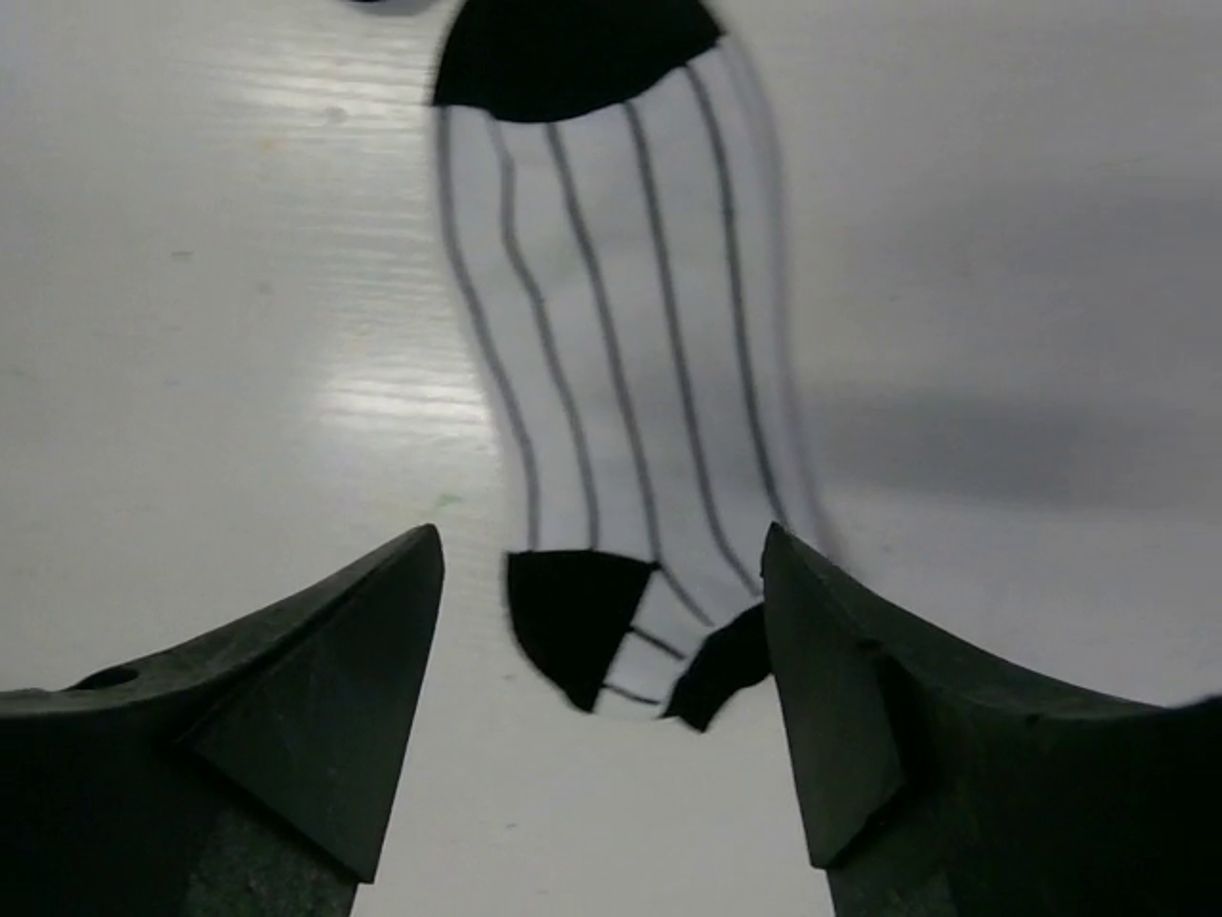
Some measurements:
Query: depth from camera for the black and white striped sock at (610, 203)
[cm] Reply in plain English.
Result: The z-distance from the camera to the black and white striped sock at (610, 203) is 19.0 cm.
